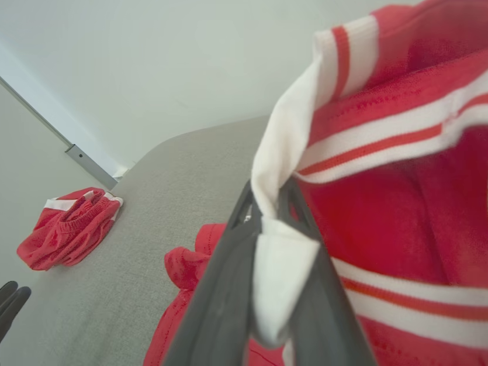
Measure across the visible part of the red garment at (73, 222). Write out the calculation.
Physical span ≈ 15.8 cm
Opposite edges: (44, 269), (95, 188)
Apparent span = sqrt((95 - 44)^2 + (269 - 188)^2) = 96 px
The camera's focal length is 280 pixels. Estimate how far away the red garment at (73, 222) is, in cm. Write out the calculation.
Distance = focal length * physical span / apparent span = 280 * 15.8 / 96 = 46.1 cm
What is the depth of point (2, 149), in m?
0.850
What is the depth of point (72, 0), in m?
0.663
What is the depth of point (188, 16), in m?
0.584
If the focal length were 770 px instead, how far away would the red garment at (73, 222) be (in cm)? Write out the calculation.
Distance = focal length * physical span / apparent span = 770 * 15.8 / 96 = 126.7 cm
